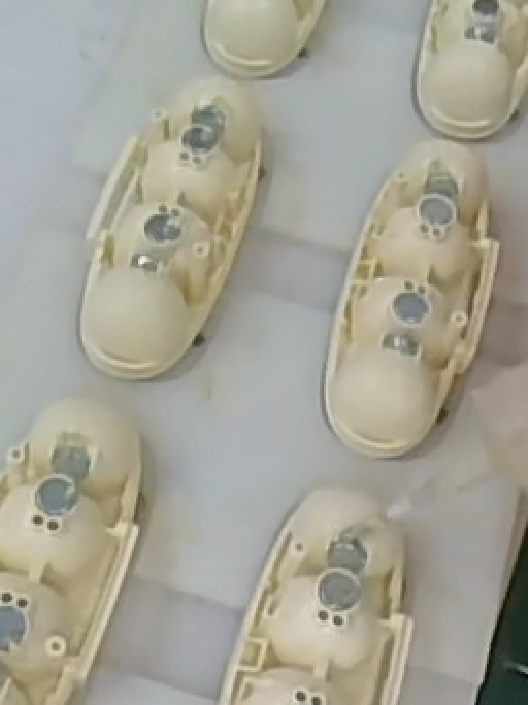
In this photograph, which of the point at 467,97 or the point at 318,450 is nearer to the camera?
the point at 318,450

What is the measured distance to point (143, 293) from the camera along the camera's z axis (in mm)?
214

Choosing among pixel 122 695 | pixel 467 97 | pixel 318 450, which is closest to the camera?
pixel 122 695

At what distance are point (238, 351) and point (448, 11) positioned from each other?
9.0 cm

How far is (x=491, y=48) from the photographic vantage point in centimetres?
25.0

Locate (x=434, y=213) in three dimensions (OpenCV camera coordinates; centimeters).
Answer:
(3.2, -2.6, 23.1)

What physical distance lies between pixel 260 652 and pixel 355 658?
15mm

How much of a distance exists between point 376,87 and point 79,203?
6.8 centimetres

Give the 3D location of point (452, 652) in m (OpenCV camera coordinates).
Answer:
(0.031, 0.049, 0.208)

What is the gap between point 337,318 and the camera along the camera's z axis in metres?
0.230

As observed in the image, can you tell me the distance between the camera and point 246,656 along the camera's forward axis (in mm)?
198

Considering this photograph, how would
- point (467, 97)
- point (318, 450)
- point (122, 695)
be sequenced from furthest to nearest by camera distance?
point (467, 97)
point (318, 450)
point (122, 695)

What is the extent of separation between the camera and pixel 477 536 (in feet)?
0.701

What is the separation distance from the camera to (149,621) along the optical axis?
0.206m

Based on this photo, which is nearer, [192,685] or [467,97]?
[192,685]

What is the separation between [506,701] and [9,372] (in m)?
0.106

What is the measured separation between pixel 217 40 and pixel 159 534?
0.104m

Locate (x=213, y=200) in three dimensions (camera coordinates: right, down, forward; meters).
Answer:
(-0.009, -0.028, 0.231)

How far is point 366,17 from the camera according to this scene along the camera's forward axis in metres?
0.271

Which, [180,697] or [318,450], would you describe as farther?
[318,450]

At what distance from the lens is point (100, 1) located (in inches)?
11.23

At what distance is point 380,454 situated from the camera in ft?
0.721

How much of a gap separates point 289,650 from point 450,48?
0.412ft
